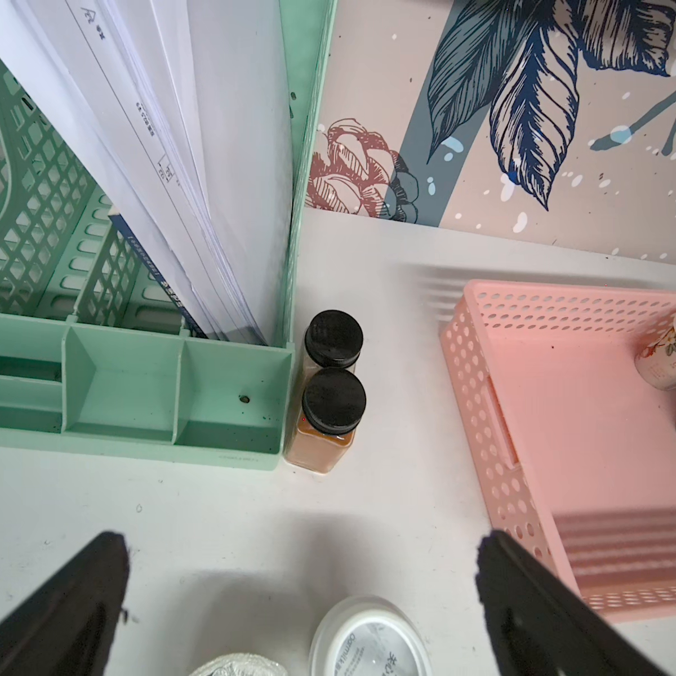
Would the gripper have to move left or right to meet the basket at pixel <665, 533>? right
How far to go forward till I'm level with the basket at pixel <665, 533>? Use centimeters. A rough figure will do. approximately 17 cm
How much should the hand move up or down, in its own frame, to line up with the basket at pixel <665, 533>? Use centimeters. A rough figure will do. down by 23 cm
